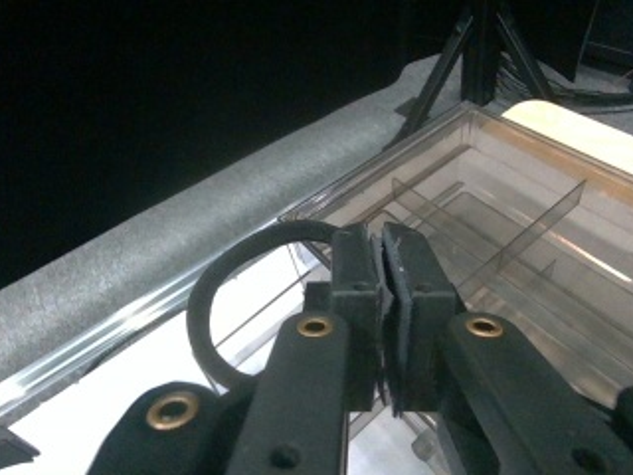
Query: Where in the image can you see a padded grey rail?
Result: [111, 268]
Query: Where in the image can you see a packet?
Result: not in frame
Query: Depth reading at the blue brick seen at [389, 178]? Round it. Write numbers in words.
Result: not in the image
